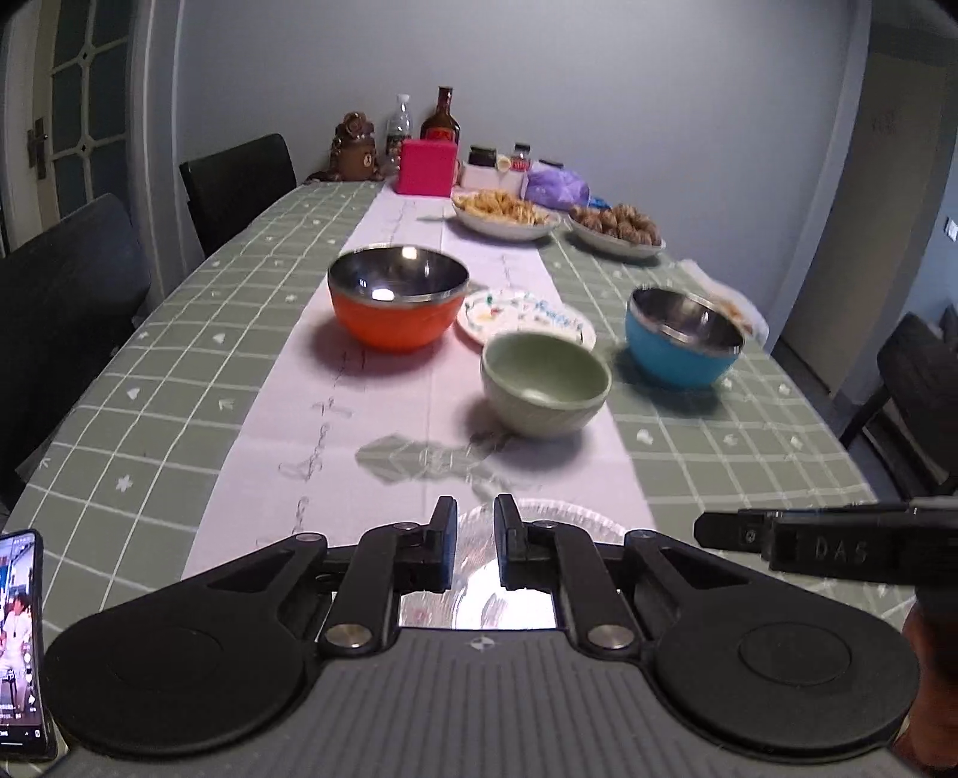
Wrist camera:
The span of the green ceramic bowl at [545, 383] from edge to edge is 97 mm.
From the viewpoint of this photo, the green ceramic bowl at [545, 383] is 367 mm away.
The range from the camera to the pink box at [427, 168] is 841 mm.
In this image, the depth of the patterned white plate at [515, 312] is roughly 490 mm.
